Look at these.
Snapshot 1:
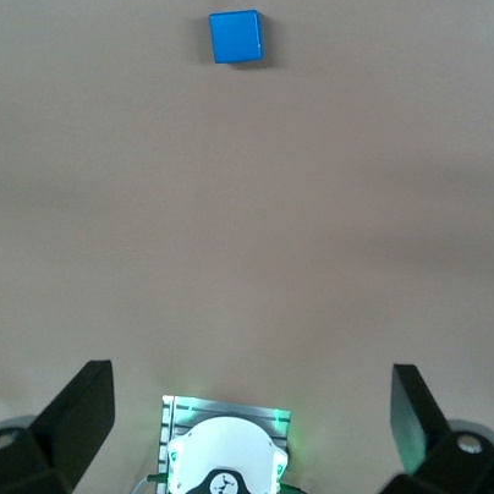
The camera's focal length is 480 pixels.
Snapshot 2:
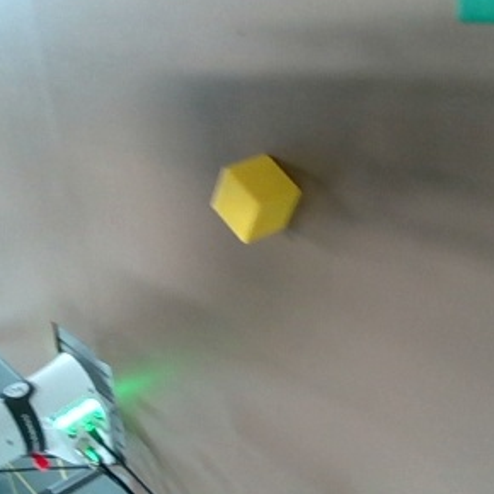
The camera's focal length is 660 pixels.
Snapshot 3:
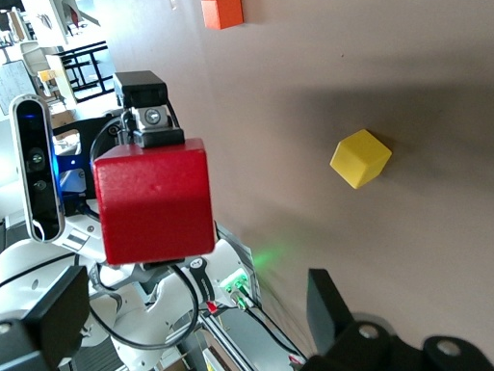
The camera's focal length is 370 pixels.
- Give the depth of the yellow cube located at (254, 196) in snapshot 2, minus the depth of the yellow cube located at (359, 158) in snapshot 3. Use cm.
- 8.6 cm
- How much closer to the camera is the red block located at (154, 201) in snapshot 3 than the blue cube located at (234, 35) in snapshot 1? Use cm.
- 31.7 cm
